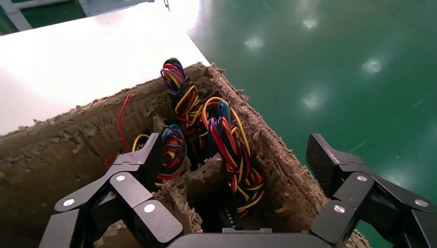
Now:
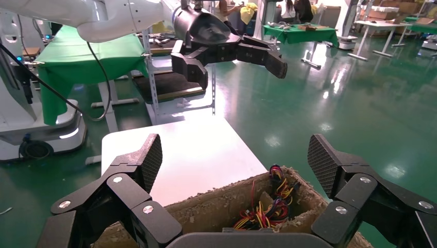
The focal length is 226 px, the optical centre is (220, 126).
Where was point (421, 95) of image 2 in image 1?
out of view
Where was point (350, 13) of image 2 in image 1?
out of view
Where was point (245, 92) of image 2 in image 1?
out of view
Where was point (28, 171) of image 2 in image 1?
out of view
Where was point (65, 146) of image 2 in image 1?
out of view
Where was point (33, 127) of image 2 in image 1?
out of view
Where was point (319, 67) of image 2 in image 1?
out of view
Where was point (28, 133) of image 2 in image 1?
out of view
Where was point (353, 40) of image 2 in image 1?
out of view
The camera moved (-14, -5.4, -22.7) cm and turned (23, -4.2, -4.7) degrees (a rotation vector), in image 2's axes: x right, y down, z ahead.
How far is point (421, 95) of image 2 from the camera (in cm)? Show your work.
Same point in image 1: out of view, so can't triangulate
Depth: about 274.1 cm
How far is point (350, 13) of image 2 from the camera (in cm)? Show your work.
Same point in image 1: out of view, so can't triangulate
Depth: about 415.7 cm
